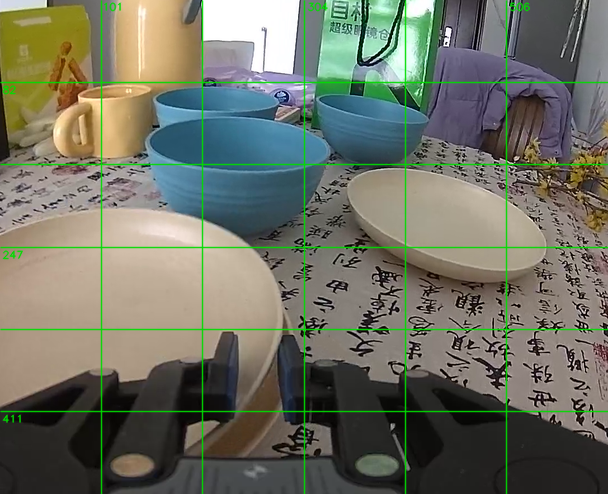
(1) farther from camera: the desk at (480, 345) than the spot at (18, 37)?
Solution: no
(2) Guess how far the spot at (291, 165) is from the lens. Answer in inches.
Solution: ~15.1in
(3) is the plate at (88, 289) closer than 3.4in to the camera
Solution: no
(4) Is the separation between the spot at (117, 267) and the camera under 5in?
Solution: no
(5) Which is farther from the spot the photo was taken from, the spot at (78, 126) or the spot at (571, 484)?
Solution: the spot at (78, 126)
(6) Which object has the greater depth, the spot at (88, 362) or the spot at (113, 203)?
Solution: the spot at (113, 203)
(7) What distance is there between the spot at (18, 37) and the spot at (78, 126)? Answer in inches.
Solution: ~7.9in
